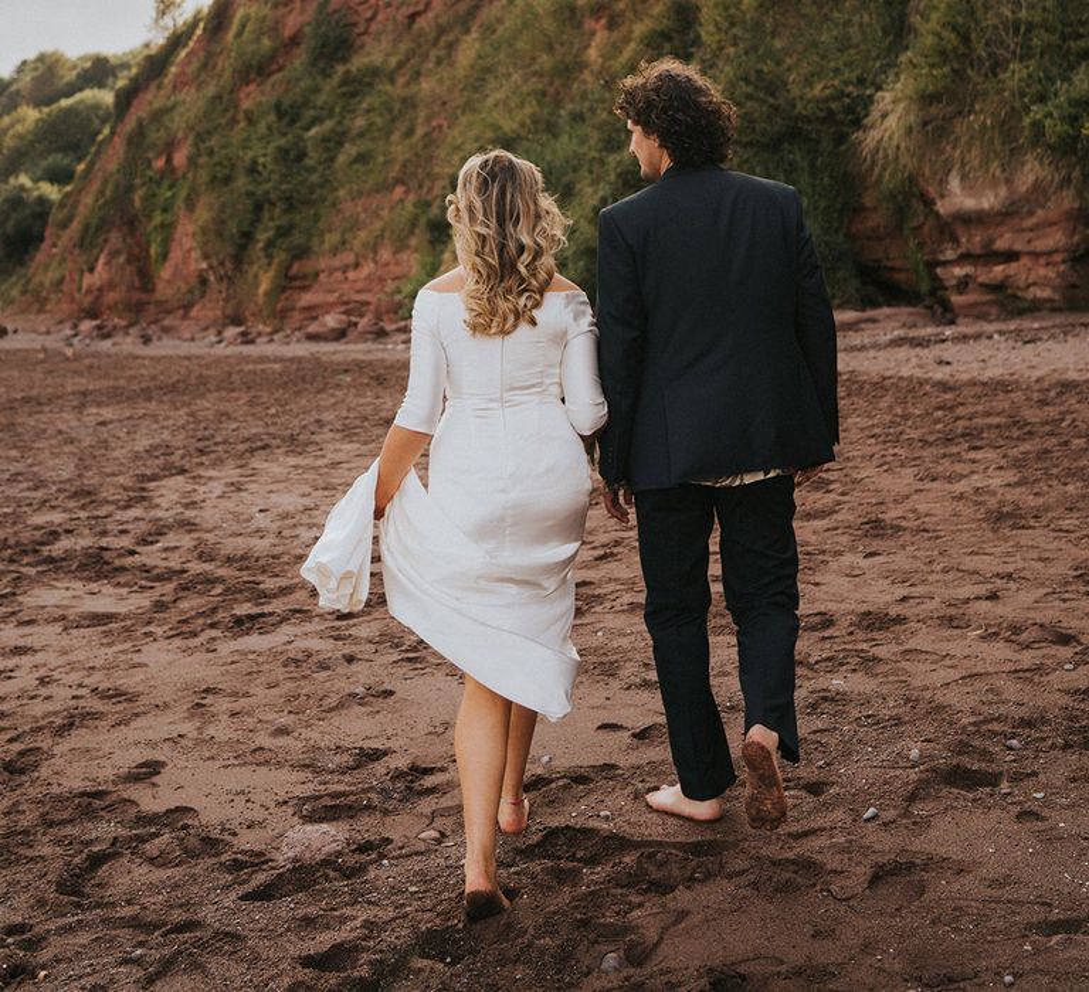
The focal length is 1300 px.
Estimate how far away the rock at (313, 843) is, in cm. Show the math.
Edge pixels: (279, 848), (347, 838)
Physical span ≈ 19.6 cm
Span in the image = √((347 − 279)² + (848 − 838)²) = 69 px
Depth = focal length × physical span / span in the image = 1300 × 19.6 / 69 = 369.3 cm
